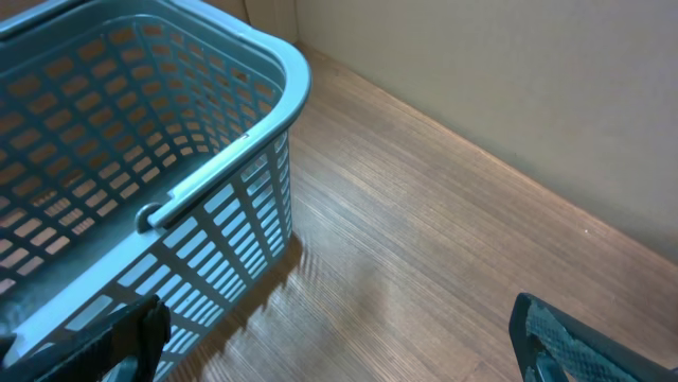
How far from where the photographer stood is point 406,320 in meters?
0.432

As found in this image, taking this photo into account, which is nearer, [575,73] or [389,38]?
[575,73]

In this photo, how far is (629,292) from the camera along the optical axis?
17.41 inches

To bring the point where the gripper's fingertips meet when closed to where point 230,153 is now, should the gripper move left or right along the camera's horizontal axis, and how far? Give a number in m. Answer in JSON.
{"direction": "left", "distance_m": 0.070}

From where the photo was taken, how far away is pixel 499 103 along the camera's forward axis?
1.700 feet

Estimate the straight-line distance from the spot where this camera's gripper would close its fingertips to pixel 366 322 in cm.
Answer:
36.3

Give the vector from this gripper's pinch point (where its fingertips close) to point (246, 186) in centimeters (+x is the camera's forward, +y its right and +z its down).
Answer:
(18.4, -7.5, -3.8)

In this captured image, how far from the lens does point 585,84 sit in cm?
41.8

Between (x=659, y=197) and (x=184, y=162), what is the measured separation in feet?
2.163

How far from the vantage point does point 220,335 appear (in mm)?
429

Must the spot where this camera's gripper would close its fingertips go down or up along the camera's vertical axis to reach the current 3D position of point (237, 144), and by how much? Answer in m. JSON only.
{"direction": "up", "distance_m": 0.065}

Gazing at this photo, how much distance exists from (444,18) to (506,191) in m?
0.276

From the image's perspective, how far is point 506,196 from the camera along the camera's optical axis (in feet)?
1.730

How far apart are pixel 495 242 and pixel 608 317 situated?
6.17 inches

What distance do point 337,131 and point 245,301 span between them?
325 mm

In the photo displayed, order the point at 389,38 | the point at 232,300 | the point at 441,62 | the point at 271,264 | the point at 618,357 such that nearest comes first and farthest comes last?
the point at 618,357, the point at 232,300, the point at 271,264, the point at 441,62, the point at 389,38

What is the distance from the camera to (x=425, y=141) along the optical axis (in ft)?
1.949

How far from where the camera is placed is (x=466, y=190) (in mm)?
537

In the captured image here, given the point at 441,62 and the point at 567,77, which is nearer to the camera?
the point at 567,77

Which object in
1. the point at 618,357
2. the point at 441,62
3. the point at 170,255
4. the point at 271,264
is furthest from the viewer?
the point at 441,62

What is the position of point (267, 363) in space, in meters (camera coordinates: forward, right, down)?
(0.410, -0.086, 0.205)

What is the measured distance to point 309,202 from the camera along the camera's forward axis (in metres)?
0.534

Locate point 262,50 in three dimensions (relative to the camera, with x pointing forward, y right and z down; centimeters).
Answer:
(29.1, -6.6, -12.0)

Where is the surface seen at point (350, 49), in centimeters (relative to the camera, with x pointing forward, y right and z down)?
(67.4, 2.1, -28.0)

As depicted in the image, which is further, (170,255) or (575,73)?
(575,73)

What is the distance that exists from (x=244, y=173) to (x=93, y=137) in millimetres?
272

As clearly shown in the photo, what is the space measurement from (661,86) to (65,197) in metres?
0.701
